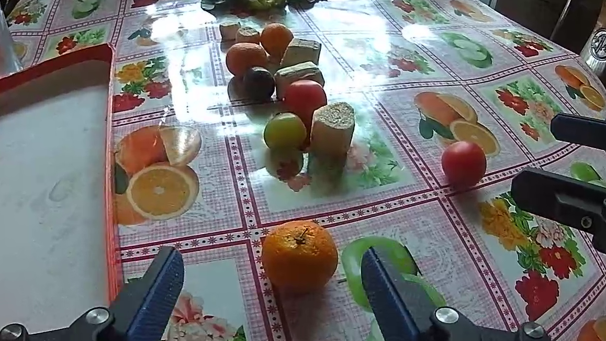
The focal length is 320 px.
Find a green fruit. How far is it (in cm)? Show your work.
Pixel: (285, 131)
Opposite edges: (264, 130), (306, 130)
Size in the image = 306 - 264 = 42 px
Actual size ≈ 2.7 cm
Depth = focal length × actual size / size in the image = 320 × 2.7 / 42 = 20.6 cm
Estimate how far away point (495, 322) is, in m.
0.129
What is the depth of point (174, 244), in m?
0.167
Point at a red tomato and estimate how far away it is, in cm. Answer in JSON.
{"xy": [463, 160], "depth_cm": 18.4}
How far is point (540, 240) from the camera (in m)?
0.162
